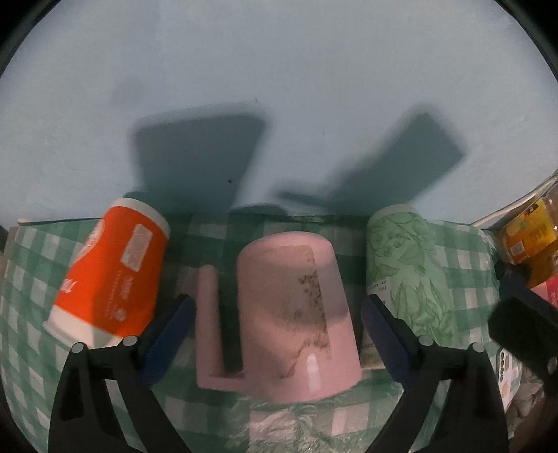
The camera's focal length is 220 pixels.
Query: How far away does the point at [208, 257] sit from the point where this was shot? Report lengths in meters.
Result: ~0.183 m
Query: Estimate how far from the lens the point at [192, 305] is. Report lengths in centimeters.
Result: ~10.4 cm
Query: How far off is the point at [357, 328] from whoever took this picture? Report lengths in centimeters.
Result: ~17.2 cm
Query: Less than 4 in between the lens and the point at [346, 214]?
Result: no
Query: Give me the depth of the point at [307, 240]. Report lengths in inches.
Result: ~5.1 in
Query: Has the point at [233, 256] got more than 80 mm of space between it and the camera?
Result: yes
